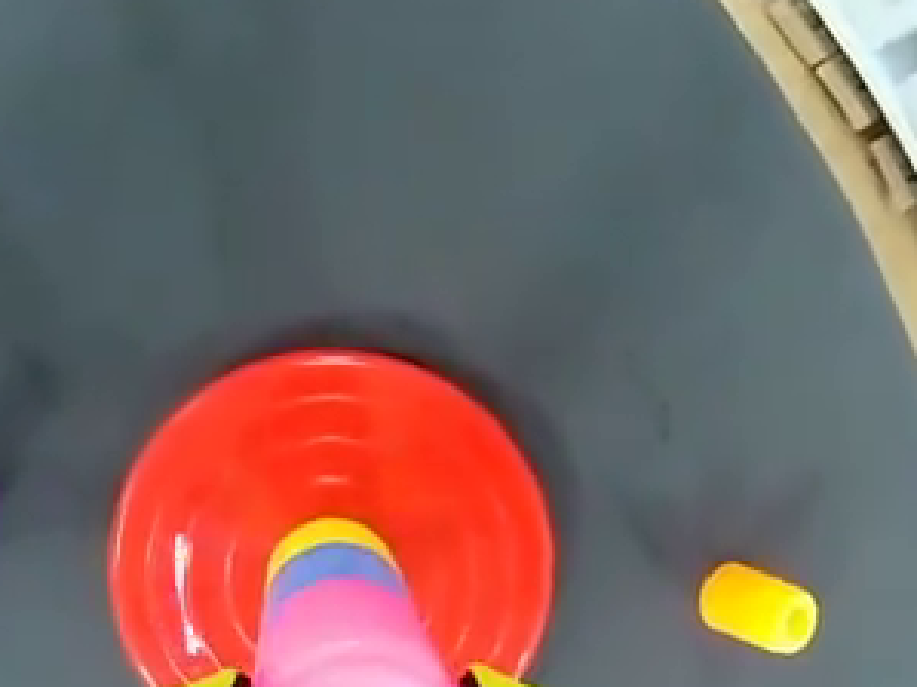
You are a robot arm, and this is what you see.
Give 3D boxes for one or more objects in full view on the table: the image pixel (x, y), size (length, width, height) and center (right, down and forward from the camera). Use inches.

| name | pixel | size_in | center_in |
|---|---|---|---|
| yellow cup | [768, 611] | [1.2, 1.2, 2.1] | [5.2, 4.3, 9.8] |

